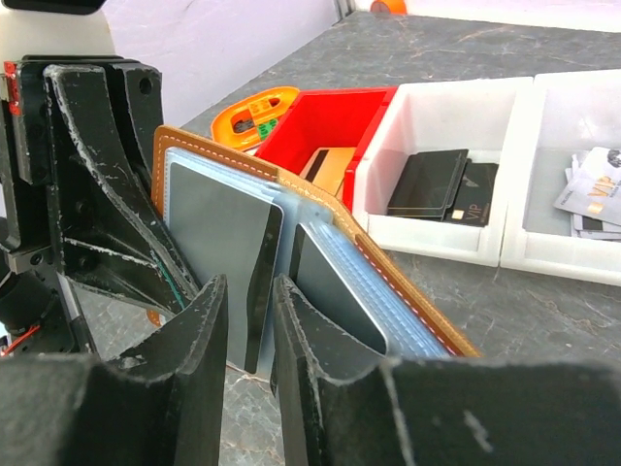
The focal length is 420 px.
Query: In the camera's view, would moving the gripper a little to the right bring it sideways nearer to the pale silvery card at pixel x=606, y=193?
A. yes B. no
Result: A
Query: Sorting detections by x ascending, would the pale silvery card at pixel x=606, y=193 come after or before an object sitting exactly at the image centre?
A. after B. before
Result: A
